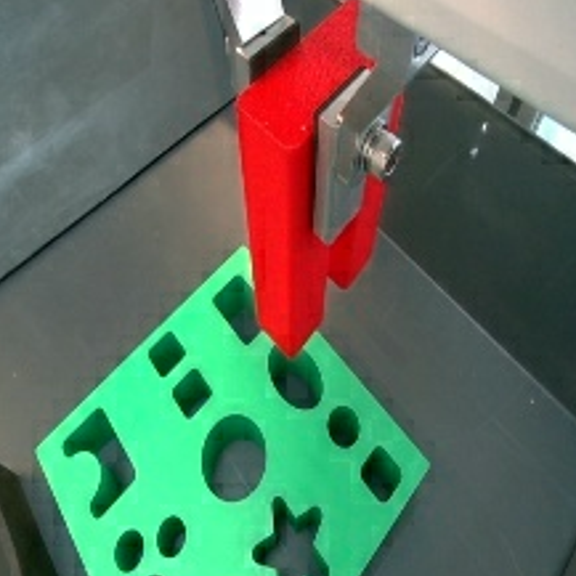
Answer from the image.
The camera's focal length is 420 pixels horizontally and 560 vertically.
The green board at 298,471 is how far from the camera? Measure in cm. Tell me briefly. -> Close to 32.8 centimeters.
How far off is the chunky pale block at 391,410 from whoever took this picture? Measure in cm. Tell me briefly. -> I can't spot any chunky pale block.
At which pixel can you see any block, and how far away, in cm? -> 280,200, 12.9 centimeters
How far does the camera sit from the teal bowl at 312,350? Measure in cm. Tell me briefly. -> The camera can't see the teal bowl from here.
